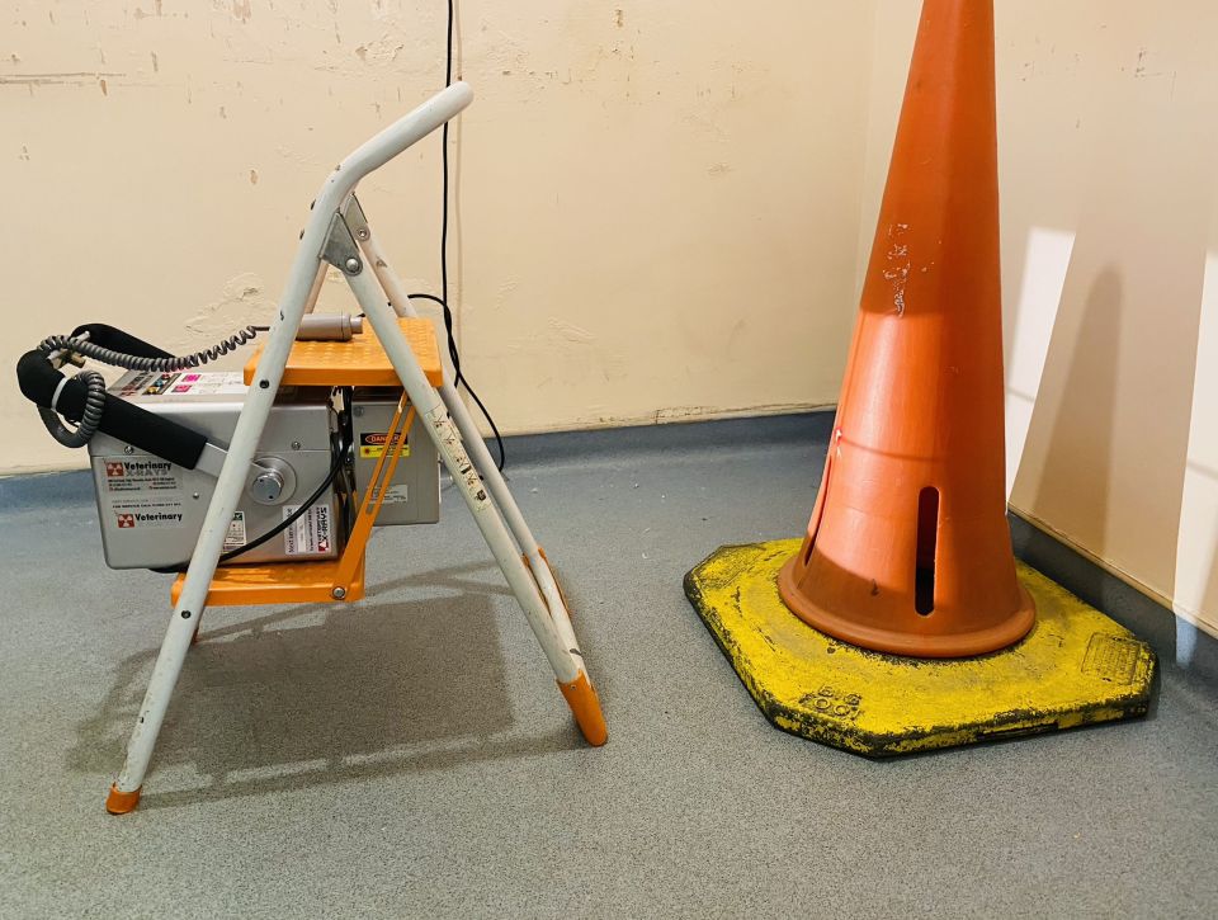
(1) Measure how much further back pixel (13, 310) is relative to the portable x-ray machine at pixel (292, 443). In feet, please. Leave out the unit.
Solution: 2.0
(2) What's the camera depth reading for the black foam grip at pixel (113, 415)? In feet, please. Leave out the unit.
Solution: 3.9
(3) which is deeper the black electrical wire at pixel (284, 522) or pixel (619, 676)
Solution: pixel (619, 676)
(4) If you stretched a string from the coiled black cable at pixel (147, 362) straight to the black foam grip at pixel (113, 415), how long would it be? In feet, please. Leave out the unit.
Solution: 0.5
